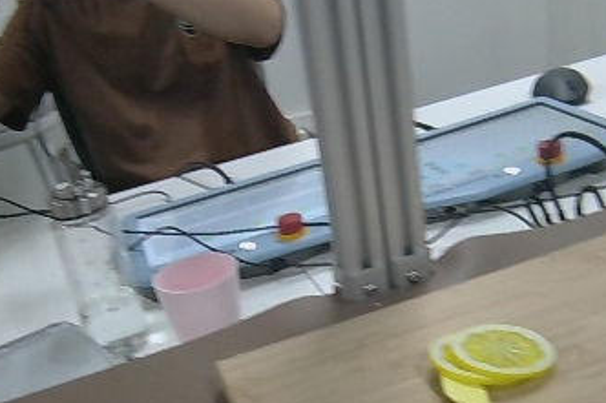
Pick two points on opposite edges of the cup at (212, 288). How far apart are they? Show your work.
Real size: about 6.8 cm
Endpoints: (165, 307), (238, 278)
Size in pixels = sqrt((238 - 165)^2 + (307 - 278)^2) = 79 px
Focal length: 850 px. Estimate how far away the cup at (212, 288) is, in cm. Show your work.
Distance = focal length * real size / size in pixels = 850 * 6.8 / 79 = 73.2 cm
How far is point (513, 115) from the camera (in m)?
1.144
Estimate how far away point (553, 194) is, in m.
0.939
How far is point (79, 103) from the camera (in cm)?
150.1
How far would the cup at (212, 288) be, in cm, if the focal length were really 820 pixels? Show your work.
Distance = focal length * real size / size in pixels = 820 * 6.8 / 79 = 70.6 cm
